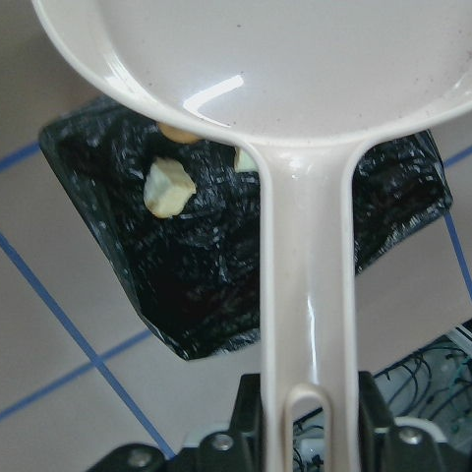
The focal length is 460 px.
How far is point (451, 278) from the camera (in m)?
0.609
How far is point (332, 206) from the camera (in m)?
0.146
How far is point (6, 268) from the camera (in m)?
0.481
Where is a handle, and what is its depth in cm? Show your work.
Location: (306, 261)
Edge pixels: (260, 310), (354, 308)
Span in the image = √((354 − 260)² + (310 − 308)²) = 94 px
Physical span ≈ 2.9 cm
Depth = focal length × physical span ÷ span in the image = 460 × 2.9 ÷ 94 = 14.2 cm
